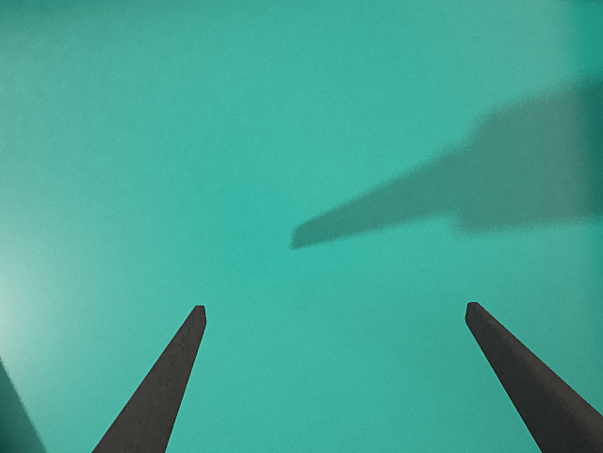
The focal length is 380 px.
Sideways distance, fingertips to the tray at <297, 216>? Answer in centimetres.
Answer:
Left by 1.1 centimetres.
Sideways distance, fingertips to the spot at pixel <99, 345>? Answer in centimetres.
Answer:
Left by 8.3 centimetres.
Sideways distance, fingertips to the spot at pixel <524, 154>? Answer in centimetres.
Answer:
Right by 8.1 centimetres.
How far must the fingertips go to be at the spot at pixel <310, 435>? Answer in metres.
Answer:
Roughly 0.079 metres.
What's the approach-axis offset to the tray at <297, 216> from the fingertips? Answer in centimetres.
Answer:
Roughly 4.0 centimetres.
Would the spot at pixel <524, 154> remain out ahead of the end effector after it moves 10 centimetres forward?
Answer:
Nope.
